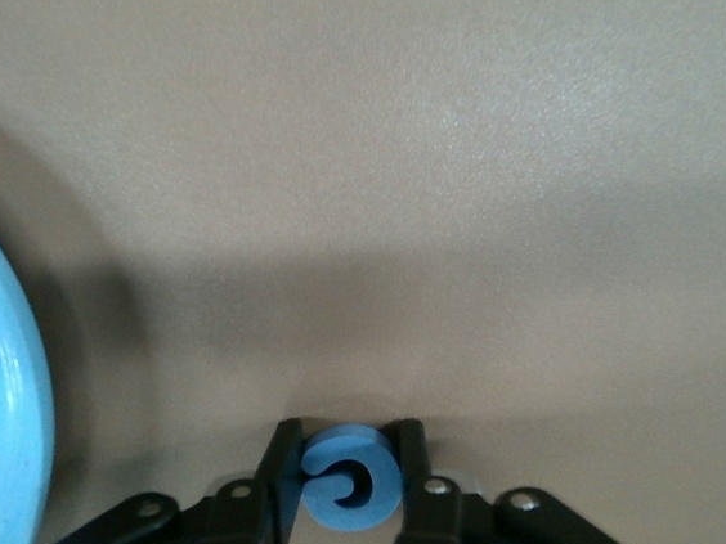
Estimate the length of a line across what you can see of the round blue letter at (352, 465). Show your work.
Real size ≈ 3.3 cm
Endpoints: (352, 425), (352, 531)
Size in pixels = 531 - 425 = 106 px
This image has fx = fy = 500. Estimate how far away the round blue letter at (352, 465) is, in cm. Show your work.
Depth = focal length * real size / size in pixels = 500 * 3.3 / 106 = 15.6 cm
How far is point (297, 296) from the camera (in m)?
0.15
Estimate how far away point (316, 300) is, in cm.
15.1
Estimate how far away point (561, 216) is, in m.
0.15
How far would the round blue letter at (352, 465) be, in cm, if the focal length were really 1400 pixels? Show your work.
Depth = focal length * real size / size in pixels = 1400 * 3.3 / 106 = 43.6 cm
